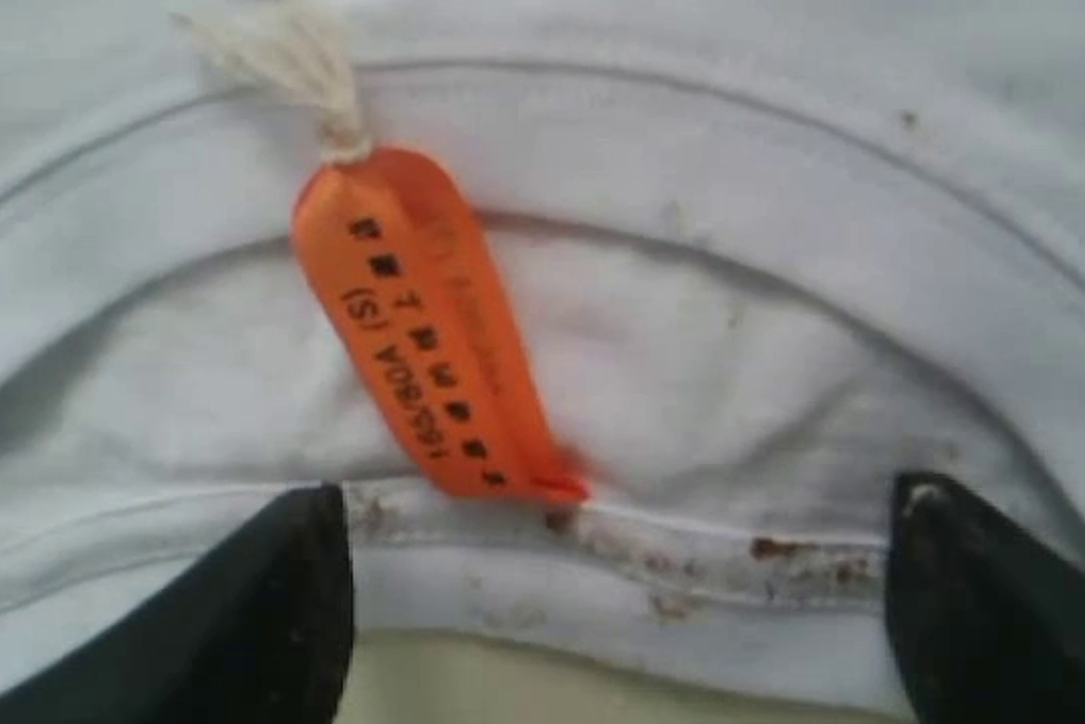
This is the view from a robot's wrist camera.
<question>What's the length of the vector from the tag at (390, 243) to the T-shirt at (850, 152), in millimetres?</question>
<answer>52 millimetres</answer>
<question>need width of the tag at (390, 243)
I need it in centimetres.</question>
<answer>1.9 centimetres</answer>
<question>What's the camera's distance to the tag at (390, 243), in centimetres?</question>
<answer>11.1 centimetres</answer>
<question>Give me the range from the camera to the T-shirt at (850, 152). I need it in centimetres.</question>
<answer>10.9 centimetres</answer>
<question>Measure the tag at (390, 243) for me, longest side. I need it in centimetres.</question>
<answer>4.4 centimetres</answer>
